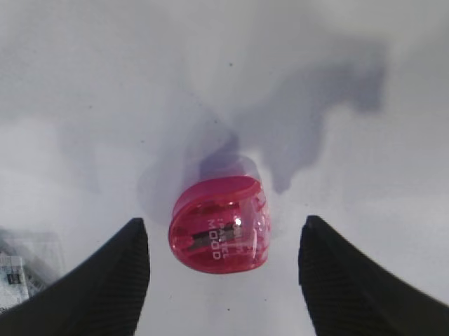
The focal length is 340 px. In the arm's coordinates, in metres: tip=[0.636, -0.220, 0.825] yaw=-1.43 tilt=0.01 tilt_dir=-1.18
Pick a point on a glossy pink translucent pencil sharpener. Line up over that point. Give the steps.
Glossy pink translucent pencil sharpener: pixel (219, 227)
Going straight down, the gripper lands at: (221, 208)
Offset right in the image ≈ 0.000 m
Offset up in the image ≈ -0.008 m
Image right, in the arm's axes = (cos(yaw), sin(yaw)) = (cos(-1.43), sin(-1.43)) = (0.140, -0.990)
Image up, in the arm's axes = (-sin(yaw), cos(yaw)) = (0.990, 0.140)
Move = offset right × image right + offset up × image up = 0.000 × (0.140, -0.990) + (-0.008) × (0.990, 0.140) = (-0.008, -0.001) m
New position = tip + move = (0.636, -0.220) + (-0.008, -0.001) = (0.628, -0.221) m
Length of the move = √((-0.008)² + (-0.001)²) = 0.008 m
Lined up to begin with (within 0.02 m)? 0.008 < 0.02, so yes
